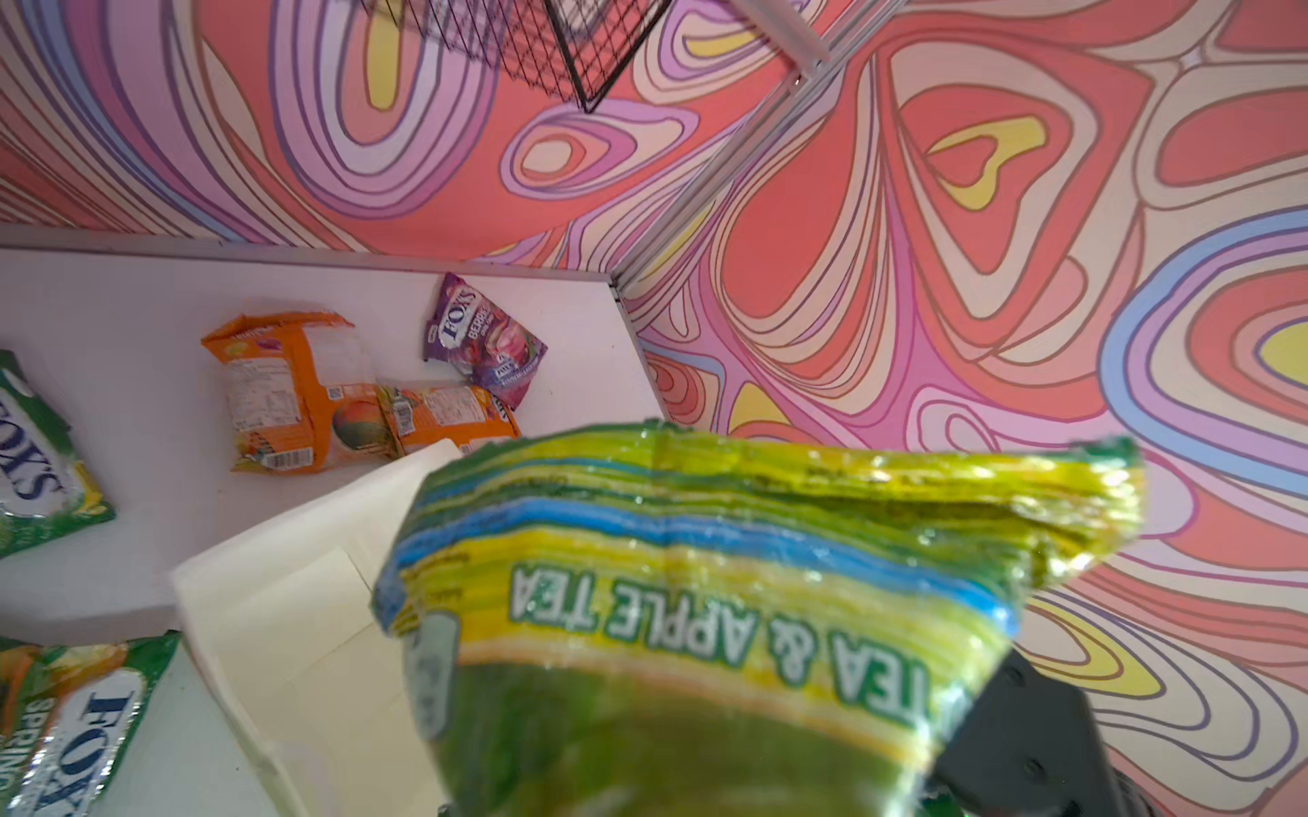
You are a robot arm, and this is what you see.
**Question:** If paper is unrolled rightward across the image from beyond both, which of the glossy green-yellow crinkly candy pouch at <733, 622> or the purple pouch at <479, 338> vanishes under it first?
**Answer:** the purple pouch

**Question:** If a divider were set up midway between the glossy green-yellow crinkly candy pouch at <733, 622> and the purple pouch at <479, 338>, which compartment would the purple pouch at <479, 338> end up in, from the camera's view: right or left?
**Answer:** left

